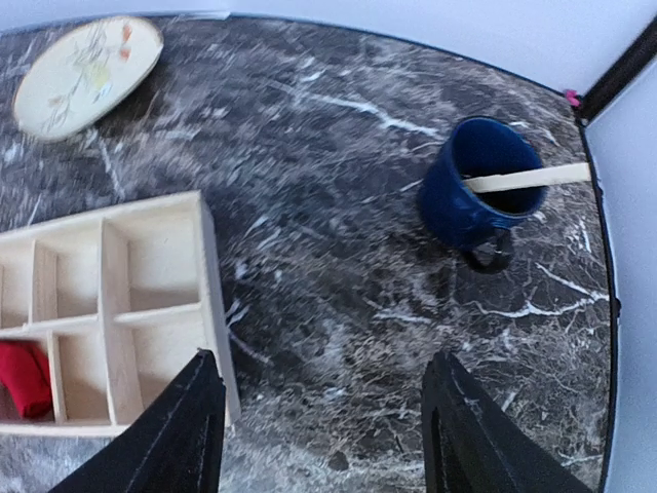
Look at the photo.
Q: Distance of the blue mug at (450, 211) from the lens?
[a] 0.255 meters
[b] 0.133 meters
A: [a]
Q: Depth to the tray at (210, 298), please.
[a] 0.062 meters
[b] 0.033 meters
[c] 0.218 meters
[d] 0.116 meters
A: [c]
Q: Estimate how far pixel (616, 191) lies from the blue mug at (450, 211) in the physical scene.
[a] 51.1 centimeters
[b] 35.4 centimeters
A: [b]
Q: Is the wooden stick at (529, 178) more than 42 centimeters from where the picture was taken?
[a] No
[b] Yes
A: [a]
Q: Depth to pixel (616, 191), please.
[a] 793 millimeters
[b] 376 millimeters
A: [b]
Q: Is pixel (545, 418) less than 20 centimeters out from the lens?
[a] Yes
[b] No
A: [b]
